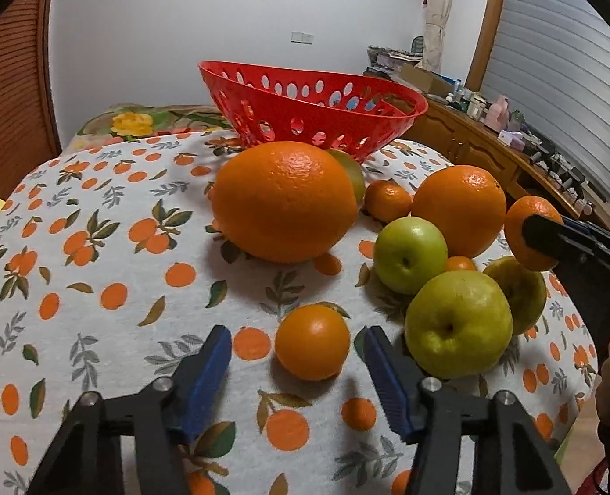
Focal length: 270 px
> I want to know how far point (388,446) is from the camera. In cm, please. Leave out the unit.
10.4
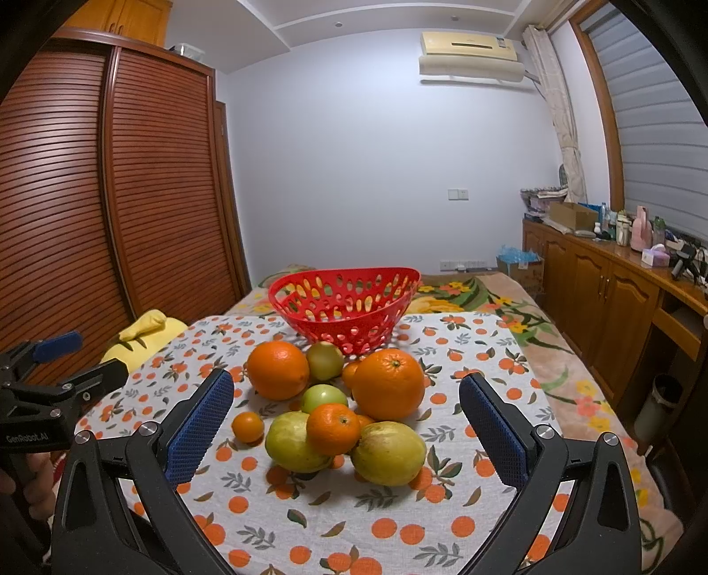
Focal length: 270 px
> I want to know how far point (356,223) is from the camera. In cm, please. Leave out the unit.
225.2
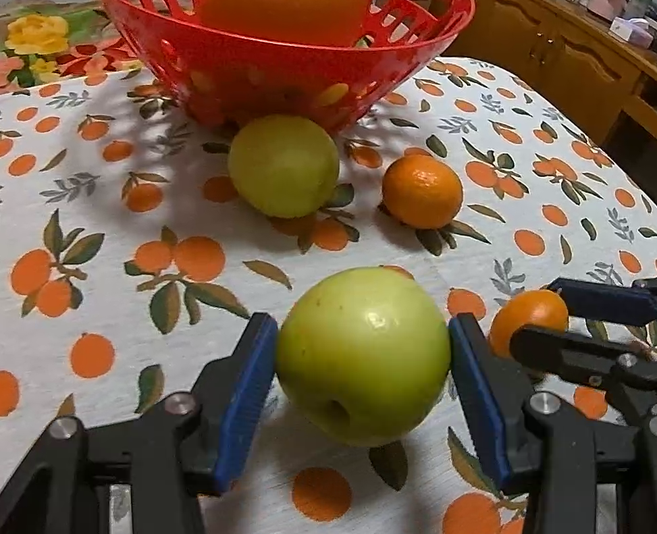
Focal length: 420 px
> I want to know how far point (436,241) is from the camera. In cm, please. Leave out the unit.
21.8
